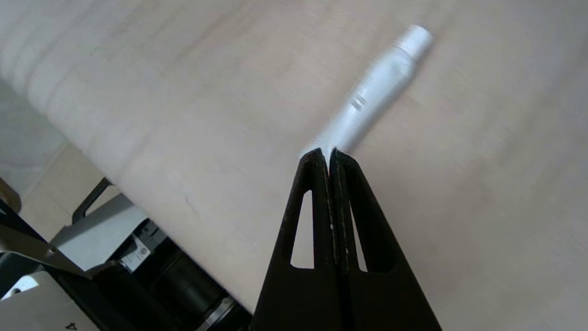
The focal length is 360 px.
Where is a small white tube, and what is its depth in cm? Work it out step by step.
Pixel: (386, 79)
Edges: (357, 87), (383, 110)
Span in pixels = sqrt((383 - 357)^2 + (110 - 87)^2) = 35 px
Actual span ≈ 1.5 cm
Distance from the camera = focal length * actual span / span in pixels = 360 * 1.5 / 35 = 15.4 cm
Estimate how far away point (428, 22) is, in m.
0.148
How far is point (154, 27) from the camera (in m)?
0.170
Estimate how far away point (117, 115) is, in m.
0.171
